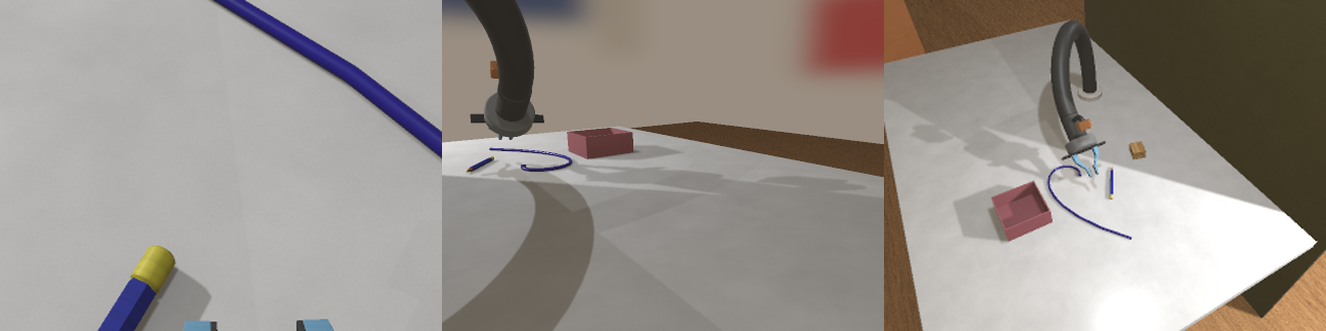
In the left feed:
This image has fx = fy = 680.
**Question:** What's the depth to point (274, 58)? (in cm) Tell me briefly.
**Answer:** Looks like 25.2 cm.

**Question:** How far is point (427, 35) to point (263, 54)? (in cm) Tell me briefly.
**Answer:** Close to 6.2 cm.

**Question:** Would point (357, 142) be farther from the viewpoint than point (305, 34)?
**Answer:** No.

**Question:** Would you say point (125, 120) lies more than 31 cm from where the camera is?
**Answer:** No.

